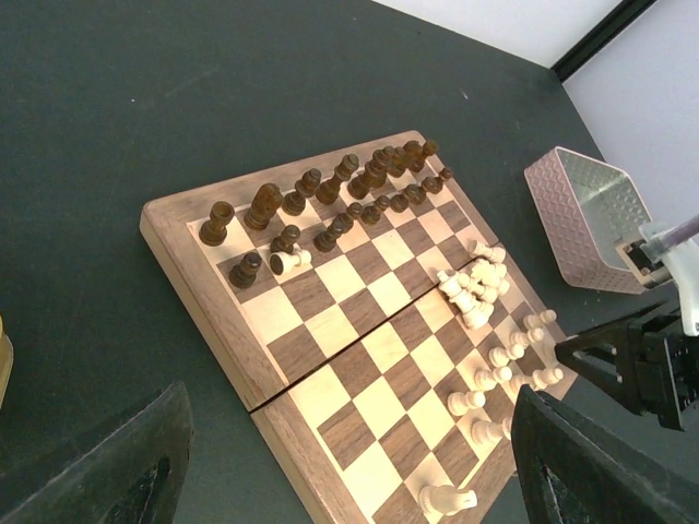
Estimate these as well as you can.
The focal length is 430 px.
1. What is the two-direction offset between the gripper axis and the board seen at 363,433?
Correction is 0.005m to the right and 0.139m down.
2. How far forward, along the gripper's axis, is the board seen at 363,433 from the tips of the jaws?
It's 0.123m.
